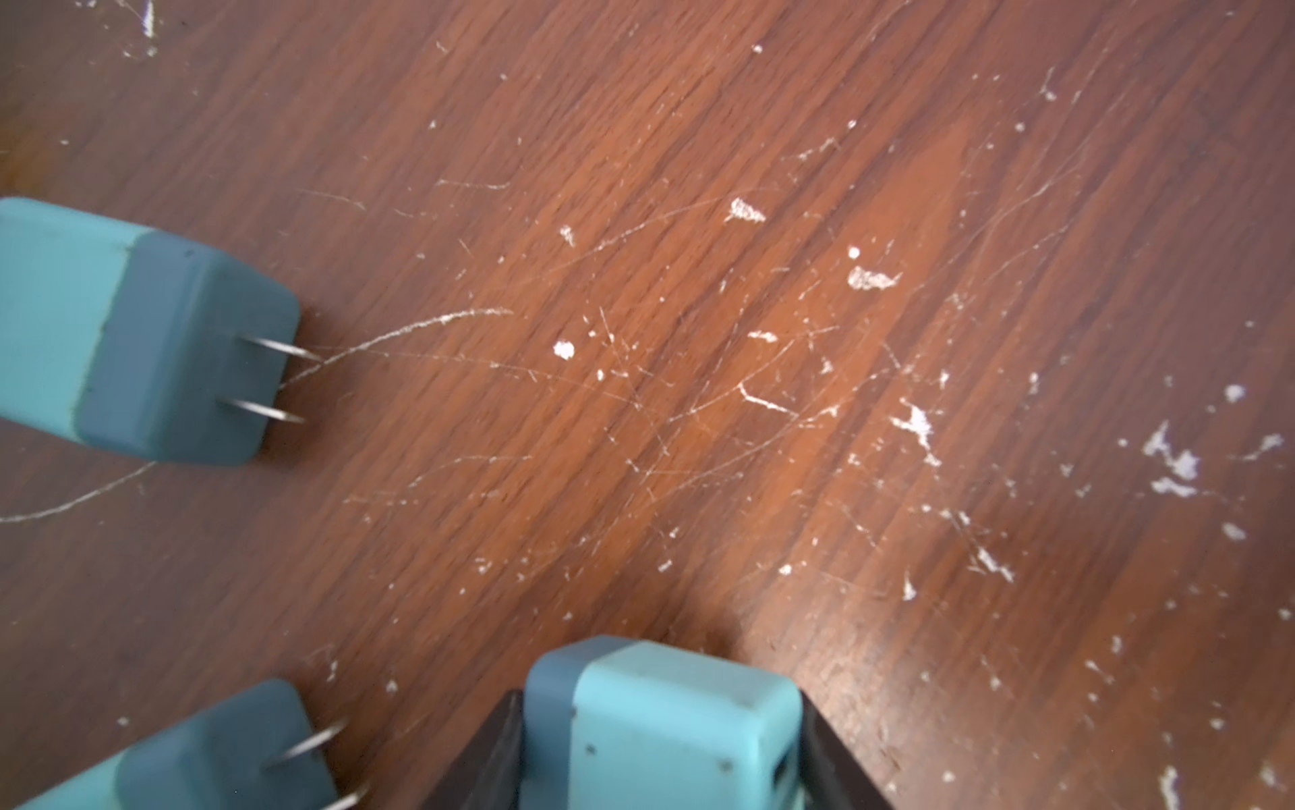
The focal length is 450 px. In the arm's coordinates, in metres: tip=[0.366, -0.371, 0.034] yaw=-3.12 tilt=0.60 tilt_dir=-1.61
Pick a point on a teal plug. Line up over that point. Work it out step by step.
Teal plug: pixel (672, 721)
Going straight down, the gripper lands at: (647, 678)
Gap right in the image ≈ 0.002 m
Gap up in the image ≈ 0.009 m, ignoring height (the point only appears below the landing spot because of the viewpoint)
Image right, in the arm's axes = (cos(yaw), sin(yaw)) = (cos(-3.12), sin(-3.12)) = (-1.000, -0.022)
Image up, in the arm's axes = (-sin(yaw), cos(yaw)) = (0.022, -1.000)
Move = gap right × image right + gap up × image up = 0.002 × (-1.000, -0.022) + 0.009 × (0.022, -1.000) = (-0.002, -0.009) m
Target = tip + move = (0.366, -0.371) + (-0.002, -0.009) = (0.364, -0.380) m
Distance to move = √((-0.002)² + (-0.009)²) = 0.009 m
Lined up before moving (within 0.02 m)? 0.009 < 0.02, so yes
